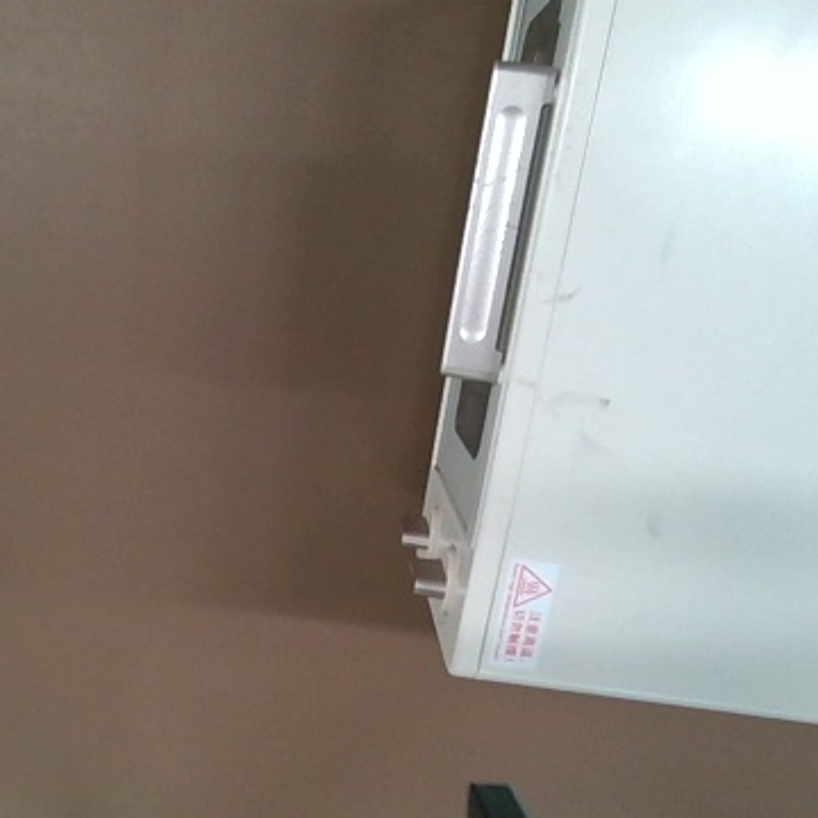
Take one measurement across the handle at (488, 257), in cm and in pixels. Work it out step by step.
Actual size ≈ 13.2 cm
Edges: (466, 376), (525, 65)
Size in the image = √((525 - 466)² + (376 - 65)²) = 317 px
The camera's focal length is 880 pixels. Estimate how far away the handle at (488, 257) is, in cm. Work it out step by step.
Distance from the camera = focal length × actual size / size in the image = 880 × 13.2 / 317 = 36.6 cm
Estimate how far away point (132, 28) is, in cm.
53.6
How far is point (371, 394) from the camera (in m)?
0.595
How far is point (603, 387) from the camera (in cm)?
38.1
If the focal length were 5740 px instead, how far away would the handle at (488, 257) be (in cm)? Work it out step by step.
Distance from the camera = focal length × actual size / size in the image = 5740 × 13.2 / 317 = 239.0 cm
